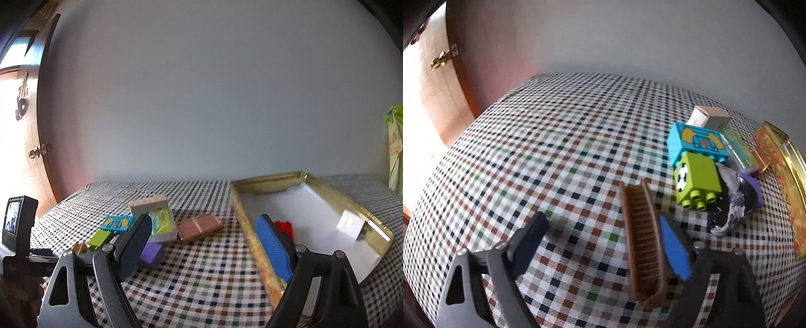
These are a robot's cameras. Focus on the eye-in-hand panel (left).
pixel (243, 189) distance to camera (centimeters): 33.4
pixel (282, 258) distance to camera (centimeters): 6.5
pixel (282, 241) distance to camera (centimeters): 7.3
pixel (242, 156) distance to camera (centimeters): 44.8
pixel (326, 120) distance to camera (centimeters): 36.2
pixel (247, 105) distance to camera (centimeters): 38.6
